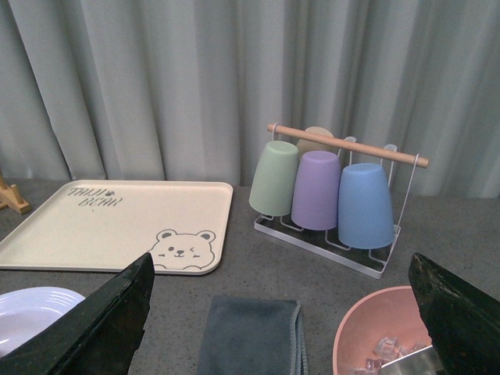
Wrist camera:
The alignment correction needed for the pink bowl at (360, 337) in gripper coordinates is 10.5 centimeters to the right and 22.1 centimeters down.
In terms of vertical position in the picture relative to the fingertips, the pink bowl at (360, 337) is further down.
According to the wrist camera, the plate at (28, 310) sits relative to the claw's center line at 25.3 centimeters down.
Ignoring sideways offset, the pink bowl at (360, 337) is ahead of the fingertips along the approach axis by 12.5 centimeters.
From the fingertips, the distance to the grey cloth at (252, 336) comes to 31.5 centimeters.
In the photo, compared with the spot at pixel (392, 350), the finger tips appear higher.
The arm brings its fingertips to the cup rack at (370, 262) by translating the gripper 18.0 centimeters to the right, 27.0 centimeters down and 29.1 centimeters forward.
